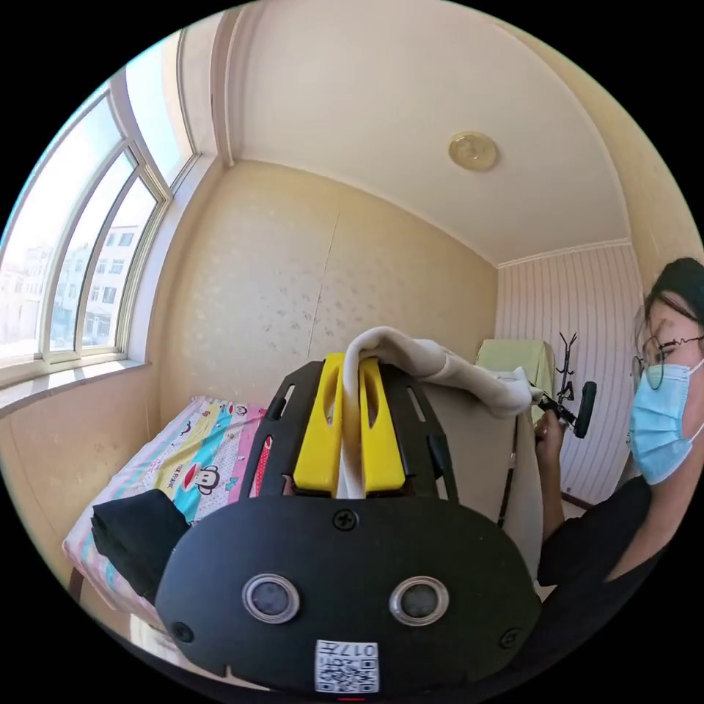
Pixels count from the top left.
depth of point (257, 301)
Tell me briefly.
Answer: Estimated at 207 centimetres.
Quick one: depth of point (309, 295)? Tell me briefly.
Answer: Estimated at 224 centimetres.
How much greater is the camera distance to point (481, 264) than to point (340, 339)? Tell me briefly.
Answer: by 56 centimetres
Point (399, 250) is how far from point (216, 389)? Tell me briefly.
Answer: About 284 centimetres.
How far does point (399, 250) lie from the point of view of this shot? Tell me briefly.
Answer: 248 centimetres or so.
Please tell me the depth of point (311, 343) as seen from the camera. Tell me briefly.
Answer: The camera is 233 centimetres from point (311, 343).
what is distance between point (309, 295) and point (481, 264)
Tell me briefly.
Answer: I get 299 centimetres.
